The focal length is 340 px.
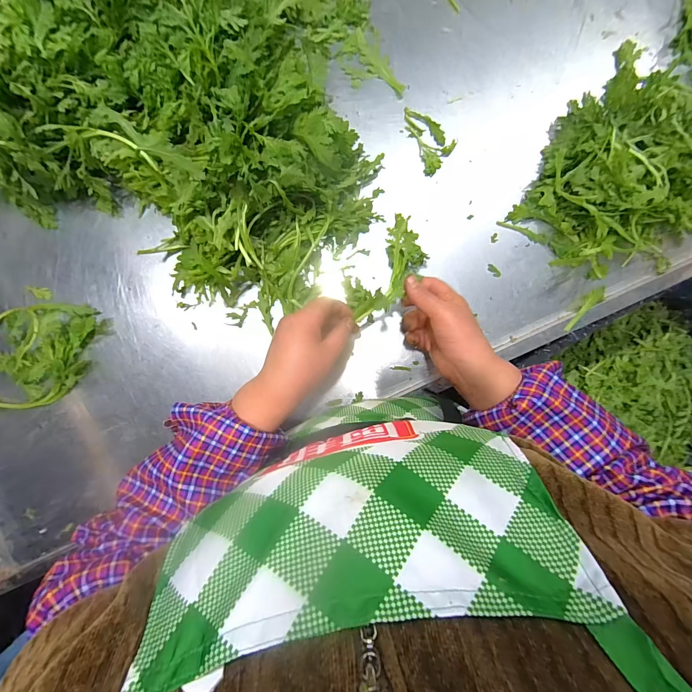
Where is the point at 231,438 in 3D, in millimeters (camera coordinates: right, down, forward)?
(-101, 82, 301)

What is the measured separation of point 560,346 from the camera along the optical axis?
1.917 ft

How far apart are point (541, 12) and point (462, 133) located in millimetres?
192

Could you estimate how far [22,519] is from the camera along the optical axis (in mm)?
506

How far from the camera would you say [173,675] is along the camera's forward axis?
15.2cm

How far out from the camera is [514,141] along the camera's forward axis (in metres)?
0.458

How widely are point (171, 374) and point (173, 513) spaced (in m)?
0.227

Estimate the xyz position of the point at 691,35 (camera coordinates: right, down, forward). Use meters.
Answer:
(0.447, -0.402, 0.440)

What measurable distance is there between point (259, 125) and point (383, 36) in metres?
0.260

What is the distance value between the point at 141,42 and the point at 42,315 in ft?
1.170

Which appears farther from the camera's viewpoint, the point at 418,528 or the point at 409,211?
the point at 409,211

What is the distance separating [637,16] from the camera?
452 mm

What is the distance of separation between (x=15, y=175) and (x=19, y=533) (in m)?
0.506

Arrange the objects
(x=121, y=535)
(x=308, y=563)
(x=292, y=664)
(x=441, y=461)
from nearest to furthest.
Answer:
(x=292, y=664) < (x=308, y=563) < (x=441, y=461) < (x=121, y=535)

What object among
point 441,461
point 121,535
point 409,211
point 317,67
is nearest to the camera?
point 441,461

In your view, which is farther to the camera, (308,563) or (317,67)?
(317,67)

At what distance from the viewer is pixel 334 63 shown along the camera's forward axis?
0.465 metres

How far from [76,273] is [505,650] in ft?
1.984

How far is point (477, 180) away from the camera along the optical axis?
46.0 cm

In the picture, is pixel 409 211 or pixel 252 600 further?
pixel 409 211

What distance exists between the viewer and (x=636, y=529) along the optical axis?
0.194 m

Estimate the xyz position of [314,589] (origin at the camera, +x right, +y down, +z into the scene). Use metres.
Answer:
(-0.015, 0.117, 0.163)

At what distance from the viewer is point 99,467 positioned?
0.490 meters
